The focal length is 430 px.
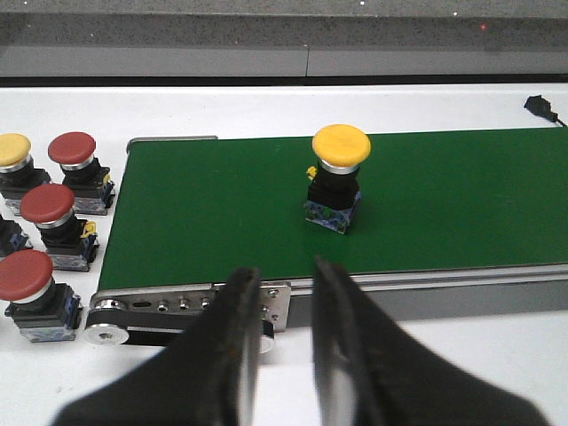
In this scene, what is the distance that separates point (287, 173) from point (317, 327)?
0.261 m

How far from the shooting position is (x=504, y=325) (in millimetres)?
352

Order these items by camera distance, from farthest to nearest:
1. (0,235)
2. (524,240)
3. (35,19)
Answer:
(35,19)
(0,235)
(524,240)

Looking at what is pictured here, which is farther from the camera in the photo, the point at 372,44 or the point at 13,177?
the point at 372,44

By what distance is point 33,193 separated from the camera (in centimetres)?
33.4

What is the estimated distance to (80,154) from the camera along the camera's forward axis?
1.201 feet

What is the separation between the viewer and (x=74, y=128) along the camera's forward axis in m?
0.502

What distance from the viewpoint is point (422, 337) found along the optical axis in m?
0.343

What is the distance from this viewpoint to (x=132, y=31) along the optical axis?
51.0cm

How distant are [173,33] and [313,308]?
474 mm

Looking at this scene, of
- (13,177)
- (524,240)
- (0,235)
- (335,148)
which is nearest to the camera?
(335,148)

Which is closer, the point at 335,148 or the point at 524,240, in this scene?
the point at 335,148

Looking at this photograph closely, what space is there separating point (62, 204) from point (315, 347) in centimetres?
27.9

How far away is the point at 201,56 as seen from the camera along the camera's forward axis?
0.543 meters

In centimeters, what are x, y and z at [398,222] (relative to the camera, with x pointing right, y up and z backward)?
(8.7, -2.2, -33.4)

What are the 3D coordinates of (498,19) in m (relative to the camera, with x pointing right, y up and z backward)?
(0.260, 0.211, -0.535)

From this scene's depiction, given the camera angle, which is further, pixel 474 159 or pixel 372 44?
pixel 372 44

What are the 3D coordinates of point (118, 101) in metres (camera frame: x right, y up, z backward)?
(-0.205, 0.113, -0.539)

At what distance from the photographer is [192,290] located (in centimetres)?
28.9

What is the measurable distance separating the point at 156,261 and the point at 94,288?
0.099 meters

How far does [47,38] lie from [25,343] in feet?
1.159

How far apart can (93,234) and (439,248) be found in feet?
0.918

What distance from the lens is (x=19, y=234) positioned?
14.41 inches
